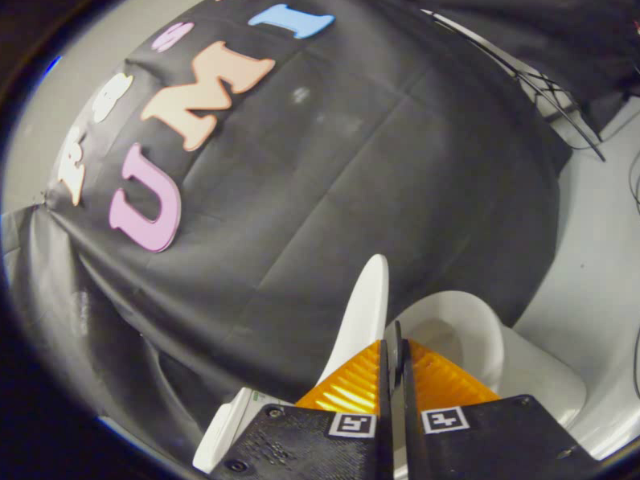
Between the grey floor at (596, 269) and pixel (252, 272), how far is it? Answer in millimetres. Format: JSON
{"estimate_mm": 771}

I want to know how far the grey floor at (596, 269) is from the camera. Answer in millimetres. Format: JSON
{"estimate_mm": 298}

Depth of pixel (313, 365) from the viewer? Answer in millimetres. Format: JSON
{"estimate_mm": 583}

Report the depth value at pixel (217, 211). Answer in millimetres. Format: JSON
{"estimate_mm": 591}

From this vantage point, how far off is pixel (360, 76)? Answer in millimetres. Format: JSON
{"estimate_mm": 511}

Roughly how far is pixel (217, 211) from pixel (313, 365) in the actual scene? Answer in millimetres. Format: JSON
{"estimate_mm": 480}

